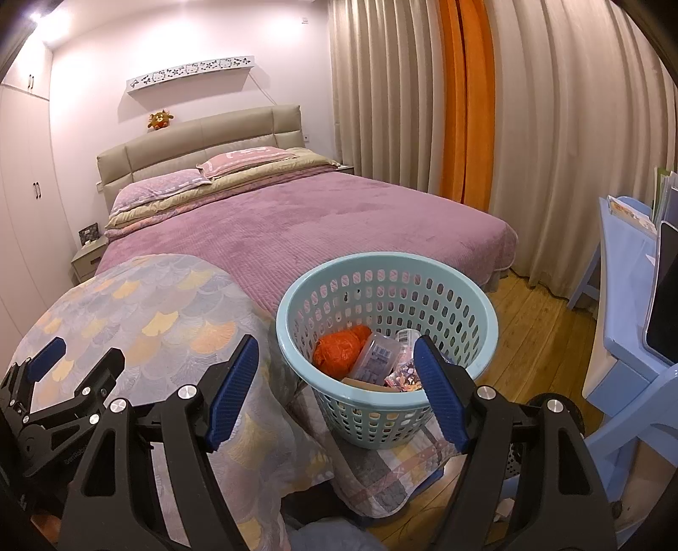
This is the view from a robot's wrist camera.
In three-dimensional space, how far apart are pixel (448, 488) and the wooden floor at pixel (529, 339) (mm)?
Around 905 mm

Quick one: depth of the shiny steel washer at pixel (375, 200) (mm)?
Shiny steel washer not visible

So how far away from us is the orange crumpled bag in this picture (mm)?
Around 376 mm

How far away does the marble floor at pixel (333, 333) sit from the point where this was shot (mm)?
Not in view

